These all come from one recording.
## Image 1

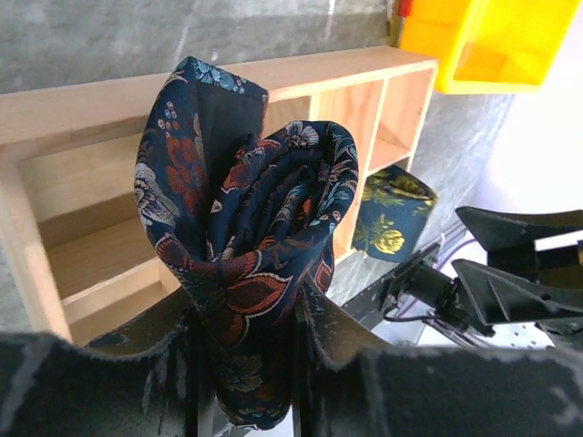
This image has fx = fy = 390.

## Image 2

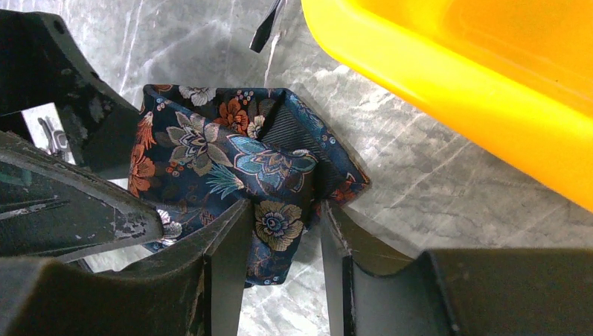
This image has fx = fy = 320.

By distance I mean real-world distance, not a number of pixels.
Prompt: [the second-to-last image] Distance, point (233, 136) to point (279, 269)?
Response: about 6.0 centimeters

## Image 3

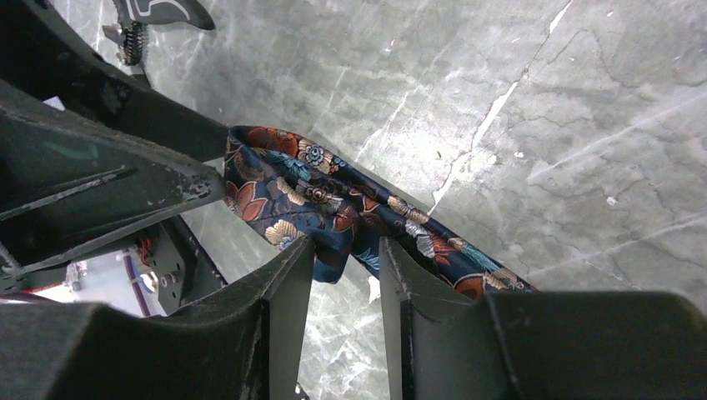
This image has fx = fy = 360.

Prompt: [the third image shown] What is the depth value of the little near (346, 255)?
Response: about 14.6 centimeters

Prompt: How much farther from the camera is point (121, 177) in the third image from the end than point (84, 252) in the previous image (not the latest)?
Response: 8.1 centimeters

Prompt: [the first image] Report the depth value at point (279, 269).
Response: about 9.5 centimeters

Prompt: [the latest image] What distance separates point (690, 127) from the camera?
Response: about 8.9 centimeters

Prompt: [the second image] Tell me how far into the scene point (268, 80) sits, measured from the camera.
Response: about 16.5 centimeters

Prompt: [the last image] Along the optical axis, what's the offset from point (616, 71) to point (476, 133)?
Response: about 2.9 centimeters

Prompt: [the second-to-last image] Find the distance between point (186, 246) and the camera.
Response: about 8.9 centimeters

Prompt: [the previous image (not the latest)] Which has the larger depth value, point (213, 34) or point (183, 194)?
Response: point (213, 34)

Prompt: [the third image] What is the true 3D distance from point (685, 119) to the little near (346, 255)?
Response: about 11.2 centimeters

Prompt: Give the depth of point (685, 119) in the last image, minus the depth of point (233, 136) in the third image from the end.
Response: -4.6 centimeters

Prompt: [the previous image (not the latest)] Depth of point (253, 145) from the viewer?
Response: about 13.9 centimeters

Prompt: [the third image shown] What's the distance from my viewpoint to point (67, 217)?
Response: about 14.5 centimeters

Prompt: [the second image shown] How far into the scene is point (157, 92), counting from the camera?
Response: about 15.7 centimeters

